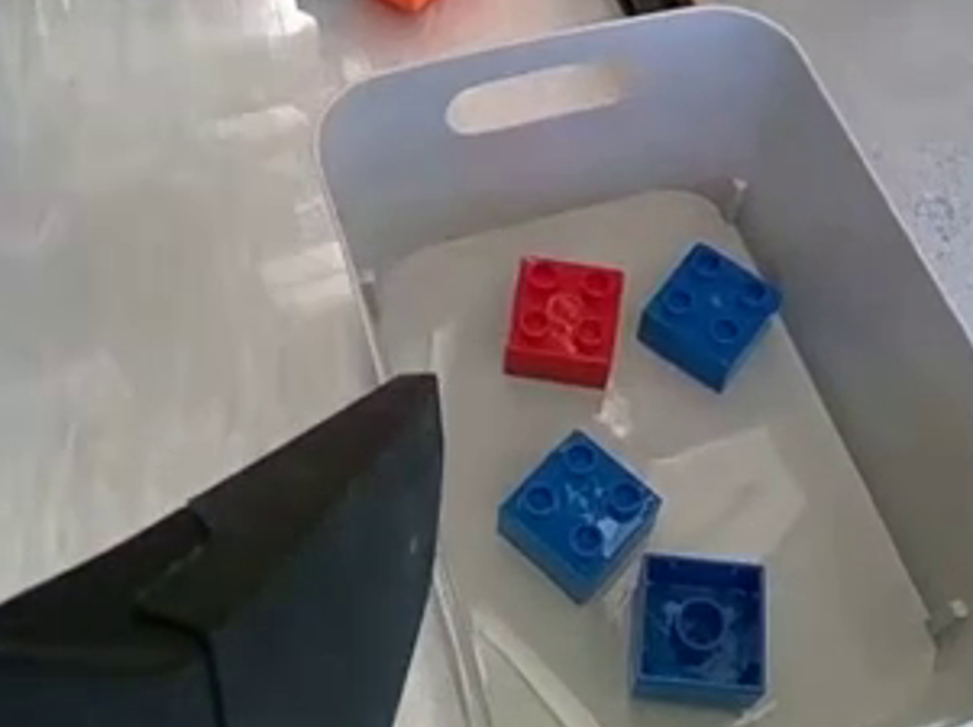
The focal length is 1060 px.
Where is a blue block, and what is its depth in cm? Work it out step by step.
Position in the image: (580, 512)
Endpoints: (534, 564), (622, 469)
Size in pixels = √((622 − 534)² + (564 − 469)²) = 129 px
Physical size ≈ 3.4 cm
Distance = focal length × physical size ÷ size in pixels = 1060 × 3.4 ÷ 129 = 27.9 cm
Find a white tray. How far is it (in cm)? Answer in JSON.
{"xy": [609, 143], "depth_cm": 32.9}
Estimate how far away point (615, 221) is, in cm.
35.0
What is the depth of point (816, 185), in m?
0.298
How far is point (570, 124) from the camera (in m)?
0.316
